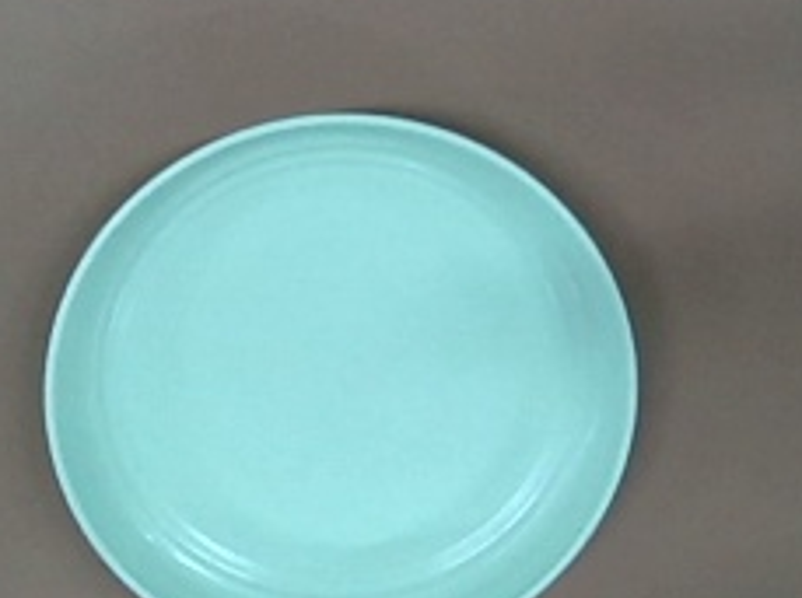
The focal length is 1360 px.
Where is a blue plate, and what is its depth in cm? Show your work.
Location: (344, 354)
Edges: (47, 391), (635, 391)
Size in pixels = 635 − 47 = 588 px
True size ≈ 19.8 cm
Distance = focal length × true size / size in pixels = 1360 × 19.8 / 588 = 45.8 cm
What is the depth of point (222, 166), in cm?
44.9
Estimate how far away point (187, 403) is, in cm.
47.6
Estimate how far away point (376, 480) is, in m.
0.487
